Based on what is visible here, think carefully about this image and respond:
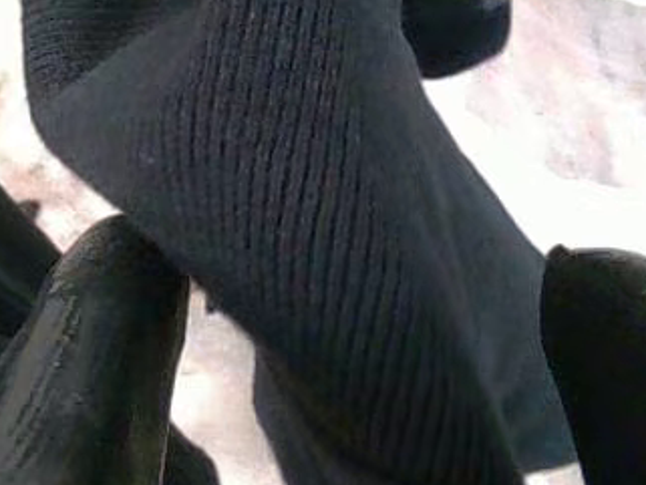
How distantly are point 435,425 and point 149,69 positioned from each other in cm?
4.4

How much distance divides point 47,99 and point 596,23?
98.3 centimetres

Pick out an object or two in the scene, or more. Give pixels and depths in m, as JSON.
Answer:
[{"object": "dark knitted garment", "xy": [308, 182], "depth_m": 0.072}]

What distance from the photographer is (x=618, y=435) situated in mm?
81

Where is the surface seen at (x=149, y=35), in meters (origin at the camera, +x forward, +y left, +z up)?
(0.086, 0.019, 0.022)

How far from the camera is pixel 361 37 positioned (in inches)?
2.88

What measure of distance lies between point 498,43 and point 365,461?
0.091m

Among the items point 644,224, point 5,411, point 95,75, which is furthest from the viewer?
point 644,224

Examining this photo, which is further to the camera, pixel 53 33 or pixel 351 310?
pixel 53 33

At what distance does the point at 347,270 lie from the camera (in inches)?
2.85

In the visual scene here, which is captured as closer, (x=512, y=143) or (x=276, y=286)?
(x=276, y=286)

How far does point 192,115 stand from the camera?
73mm

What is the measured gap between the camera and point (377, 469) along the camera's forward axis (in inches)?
3.16

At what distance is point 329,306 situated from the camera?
7.3cm

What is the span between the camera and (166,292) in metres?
0.079

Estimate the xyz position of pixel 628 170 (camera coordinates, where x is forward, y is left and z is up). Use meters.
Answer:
(0.896, -0.332, 0.079)

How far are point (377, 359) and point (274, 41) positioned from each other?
3.0 cm

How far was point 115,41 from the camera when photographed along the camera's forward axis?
0.092 metres
